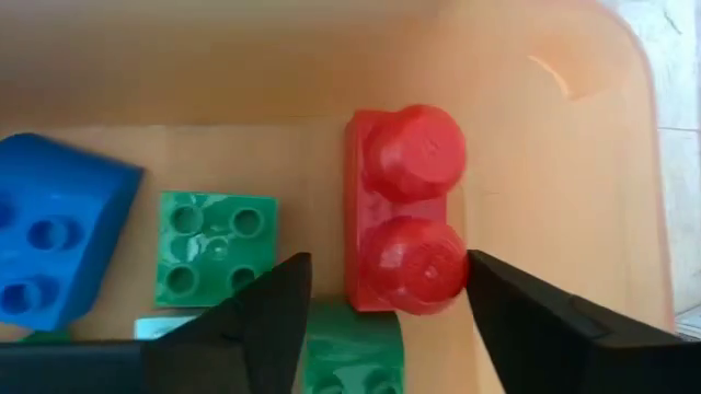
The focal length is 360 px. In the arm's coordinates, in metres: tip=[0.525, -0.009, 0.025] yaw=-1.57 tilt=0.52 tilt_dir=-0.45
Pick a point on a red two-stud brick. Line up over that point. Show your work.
Red two-stud brick: pixel (404, 208)
Spot straight below the gripper: (386, 262)
Error right in the picture: about 0.003 m
Error up in the picture: about 0.016 m
Picture right, in the arm's axes = (cos(yaw), sin(yaw)) = (cos(-1.57), sin(-1.57)) = (0.001, -1.000)
Picture up, in the arm's axes = (-sin(yaw), cos(yaw)) = (1.000, 0.001)
Move = error right * picture right + error up * picture up = 0.003 * (0.001, -1.000) + 0.016 * (1.000, 0.001) = (0.016, -0.003) m
Goal = tip + move = (0.525, -0.009) + (0.016, -0.003) = (0.541, -0.012) m
Length of the move = sqrt(0.016^2 + (-0.003)^2) = 0.016 m
Lined up already (within 0.02 m)? 0.016 < 0.02, so yes
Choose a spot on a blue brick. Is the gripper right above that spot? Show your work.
Blue brick: pixel (55, 229)
Spot straight below the gripper: (386, 262)
Error right in the picture: about -0.088 m
Error up in the picture: about 0.010 m
Picture right, in the arm's axes = (cos(yaw), sin(yaw)) = (cos(-1.57), sin(-1.57)) = (0.001, -1.000)
Picture up, in the arm's axes = (-sin(yaw), cos(yaw)) = (1.000, 0.001)
Move = error right * picture right + error up * picture up = -0.088 * (0.001, -1.000) + 0.010 * (1.000, 0.001) = (0.010, 0.088) m
Goal = tip + move = (0.525, -0.009) + (0.010, 0.088) = (0.535, 0.079) m
Length of the move = sqrt(0.010^2 + 0.088^2) = 0.089 m
Lined up (within 0.02 m)? 0.089 >= 0.02, so no
